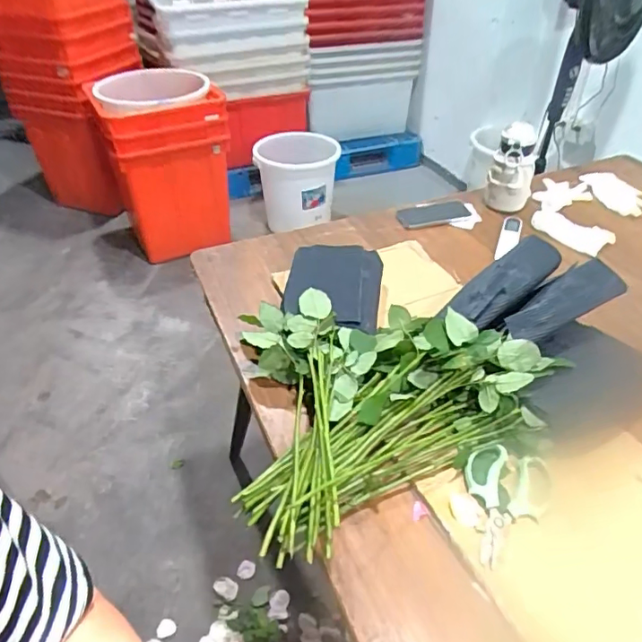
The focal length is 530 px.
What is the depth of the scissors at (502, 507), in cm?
60.6
